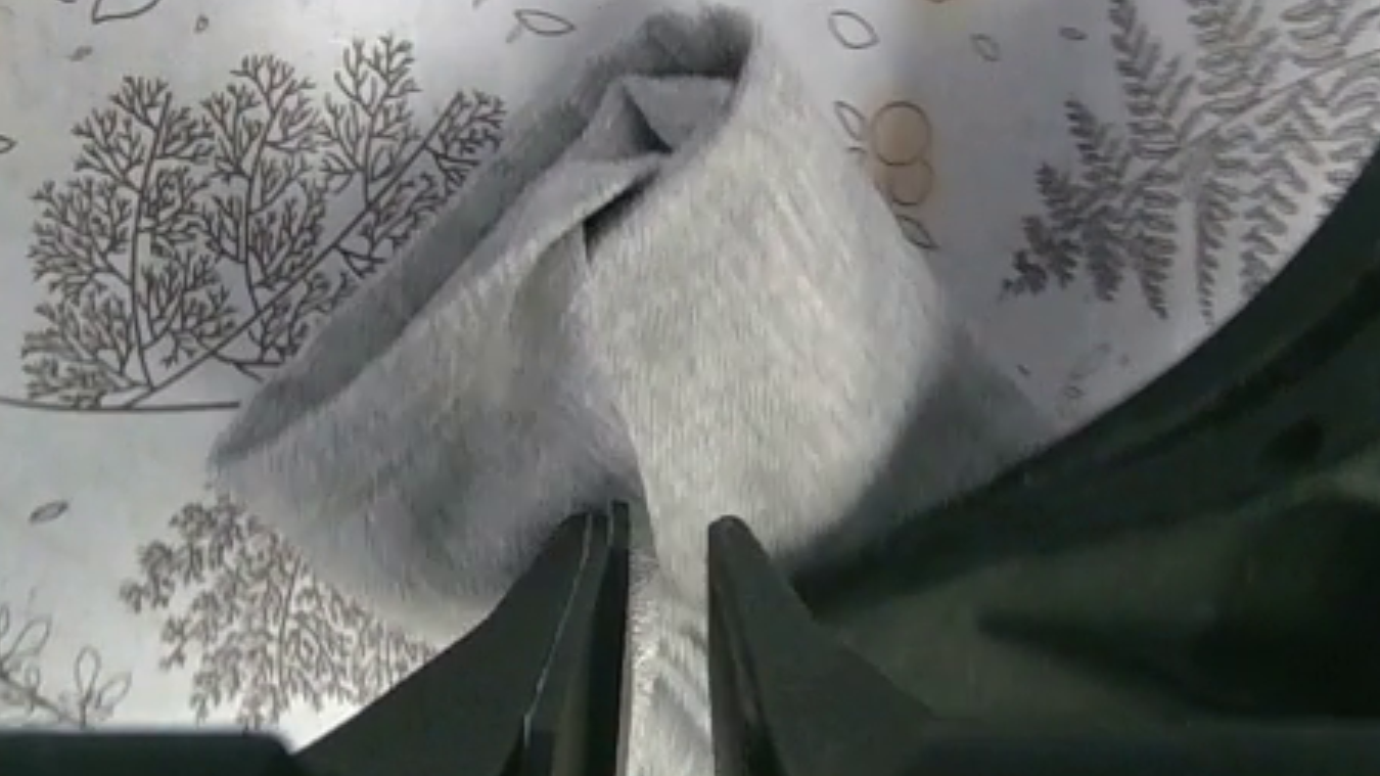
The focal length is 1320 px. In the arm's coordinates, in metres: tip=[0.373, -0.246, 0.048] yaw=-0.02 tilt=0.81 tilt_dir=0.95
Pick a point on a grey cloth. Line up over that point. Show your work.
Grey cloth: at (657, 332)
Going straight down, the gripper lands at: (609, 499)
Gap right in the picture ≈ 0.010 m
Gap up in the picture ≈ 0.018 m
Picture right, in the arm's axes = (cos(yaw), sin(yaw)) = (cos(-0.02), sin(-0.02)) = (1.000, -0.020)
Picture up, in the arm's axes = (-sin(yaw), cos(yaw)) = (0.020, 1.000)
Move = gap right × picture right + gap up × picture up = 0.010 × (1.000, -0.020) + 0.018 × (0.020, 1.000) = (0.010, 0.018) m
Target = tip + move = (0.373, -0.246) + (0.010, 0.018) = (0.383, -0.228) m
Distance to move = √(0.010² + 0.018²) = 0.021 m
Already lined up (within 0.02 m)? 0.021 ≥ 0.02, so no
